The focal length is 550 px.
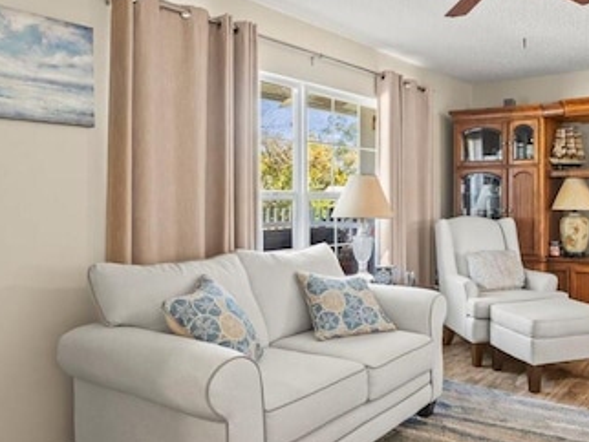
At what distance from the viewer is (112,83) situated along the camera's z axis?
2.81 m

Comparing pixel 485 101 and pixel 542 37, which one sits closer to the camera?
pixel 542 37

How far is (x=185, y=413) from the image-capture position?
2.02 metres

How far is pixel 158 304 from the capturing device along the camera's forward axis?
8.26 feet

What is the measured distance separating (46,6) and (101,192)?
2.80 feet

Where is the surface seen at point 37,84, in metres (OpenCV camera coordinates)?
(-1.07, -0.60, 2.60)

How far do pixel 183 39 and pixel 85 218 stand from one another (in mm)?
1030

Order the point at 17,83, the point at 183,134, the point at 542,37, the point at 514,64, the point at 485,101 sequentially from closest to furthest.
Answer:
the point at 17,83, the point at 183,134, the point at 542,37, the point at 514,64, the point at 485,101

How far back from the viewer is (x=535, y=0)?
3066 millimetres

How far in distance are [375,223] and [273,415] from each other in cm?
253

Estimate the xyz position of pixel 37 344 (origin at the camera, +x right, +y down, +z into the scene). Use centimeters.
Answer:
(-107, 52, 268)

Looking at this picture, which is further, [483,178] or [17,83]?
[483,178]

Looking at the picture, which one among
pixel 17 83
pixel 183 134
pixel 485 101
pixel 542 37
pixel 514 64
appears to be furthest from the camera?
pixel 485 101

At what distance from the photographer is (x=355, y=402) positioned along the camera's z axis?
94.3 inches

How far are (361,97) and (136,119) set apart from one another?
1.97 metres

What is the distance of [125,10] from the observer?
276cm

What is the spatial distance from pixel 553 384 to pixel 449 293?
1.02 meters

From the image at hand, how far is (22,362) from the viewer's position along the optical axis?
104 inches

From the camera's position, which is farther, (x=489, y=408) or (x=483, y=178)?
(x=483, y=178)

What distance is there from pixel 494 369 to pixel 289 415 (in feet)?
7.19

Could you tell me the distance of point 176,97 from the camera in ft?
9.80

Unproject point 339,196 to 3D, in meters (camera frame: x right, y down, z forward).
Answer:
(0.34, -0.18, 3.95)

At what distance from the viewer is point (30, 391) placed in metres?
2.67
